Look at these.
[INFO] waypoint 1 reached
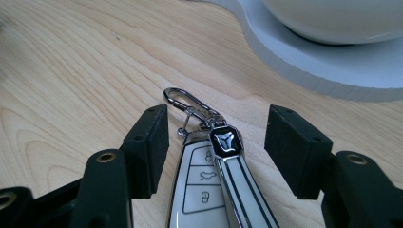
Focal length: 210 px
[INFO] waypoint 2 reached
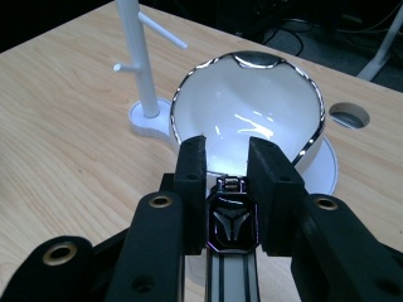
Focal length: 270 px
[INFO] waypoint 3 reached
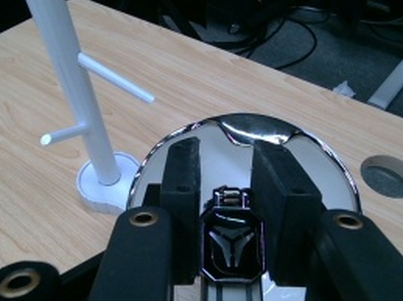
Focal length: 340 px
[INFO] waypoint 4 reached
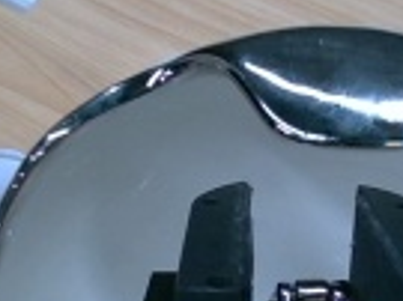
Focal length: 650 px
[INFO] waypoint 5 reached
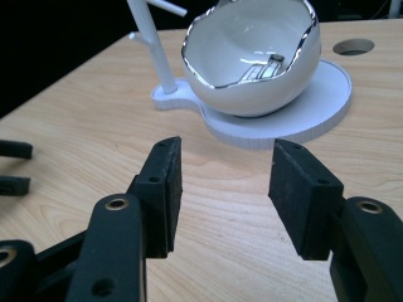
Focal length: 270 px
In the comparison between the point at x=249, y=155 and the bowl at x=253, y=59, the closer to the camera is the point at x=249, y=155.
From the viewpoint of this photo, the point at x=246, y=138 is 0.27 m away.
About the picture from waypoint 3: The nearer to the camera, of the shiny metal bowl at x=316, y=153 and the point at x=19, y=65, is the shiny metal bowl at x=316, y=153.
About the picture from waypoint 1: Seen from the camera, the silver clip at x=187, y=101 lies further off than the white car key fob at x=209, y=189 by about 0.05 m.
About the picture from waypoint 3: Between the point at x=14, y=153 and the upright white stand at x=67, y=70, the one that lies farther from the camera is the point at x=14, y=153.
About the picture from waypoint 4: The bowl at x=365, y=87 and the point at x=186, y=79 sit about 0.04 m from each other.
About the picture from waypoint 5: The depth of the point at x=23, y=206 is 0.31 m.
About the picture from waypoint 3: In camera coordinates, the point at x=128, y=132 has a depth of 0.36 m.
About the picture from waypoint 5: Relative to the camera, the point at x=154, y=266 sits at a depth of 0.21 m.
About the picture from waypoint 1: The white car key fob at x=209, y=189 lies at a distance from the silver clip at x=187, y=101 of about 0.07 m.
